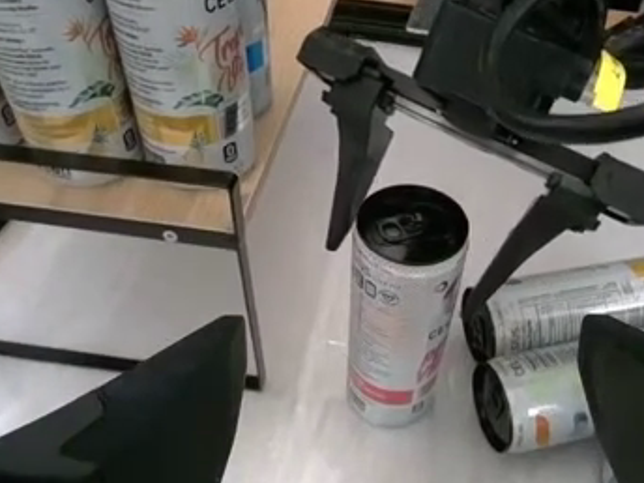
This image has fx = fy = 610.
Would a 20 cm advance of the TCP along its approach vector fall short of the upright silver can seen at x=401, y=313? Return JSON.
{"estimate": false}
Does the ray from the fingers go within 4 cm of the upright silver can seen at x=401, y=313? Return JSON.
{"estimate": false}
